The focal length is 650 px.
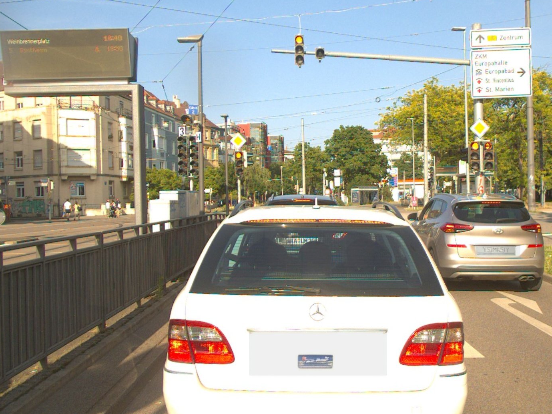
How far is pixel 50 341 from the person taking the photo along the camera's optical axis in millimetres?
5188

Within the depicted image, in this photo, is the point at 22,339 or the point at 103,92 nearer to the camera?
the point at 22,339

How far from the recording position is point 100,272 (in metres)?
6.42

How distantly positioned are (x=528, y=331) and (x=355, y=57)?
42.0 feet

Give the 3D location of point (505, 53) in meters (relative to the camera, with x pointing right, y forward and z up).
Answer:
(6.71, 18.52, 4.29)

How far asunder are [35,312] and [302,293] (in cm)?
247

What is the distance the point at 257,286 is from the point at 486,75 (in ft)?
55.9

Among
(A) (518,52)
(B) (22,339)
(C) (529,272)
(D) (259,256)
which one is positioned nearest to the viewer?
(D) (259,256)

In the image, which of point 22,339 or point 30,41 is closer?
point 22,339

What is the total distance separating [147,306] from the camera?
8.09 meters

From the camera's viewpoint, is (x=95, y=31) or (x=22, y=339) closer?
(x=22, y=339)

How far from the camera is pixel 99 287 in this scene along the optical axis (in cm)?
630

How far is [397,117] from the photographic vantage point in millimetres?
68557

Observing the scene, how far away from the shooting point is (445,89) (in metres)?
71.5

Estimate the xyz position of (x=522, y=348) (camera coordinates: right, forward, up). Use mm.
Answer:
(2613, 6712, -1437)

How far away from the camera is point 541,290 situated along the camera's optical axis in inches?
416

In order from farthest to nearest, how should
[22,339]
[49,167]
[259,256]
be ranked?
[49,167] → [22,339] → [259,256]

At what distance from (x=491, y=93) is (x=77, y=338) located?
15.8 meters

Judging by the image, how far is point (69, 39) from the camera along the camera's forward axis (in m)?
8.50

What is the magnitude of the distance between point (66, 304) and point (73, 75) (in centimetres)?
396

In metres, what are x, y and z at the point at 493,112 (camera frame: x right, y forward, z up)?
(17.28, 50.29, 7.15)

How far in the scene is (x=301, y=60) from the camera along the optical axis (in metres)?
18.8

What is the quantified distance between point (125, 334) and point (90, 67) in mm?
3643
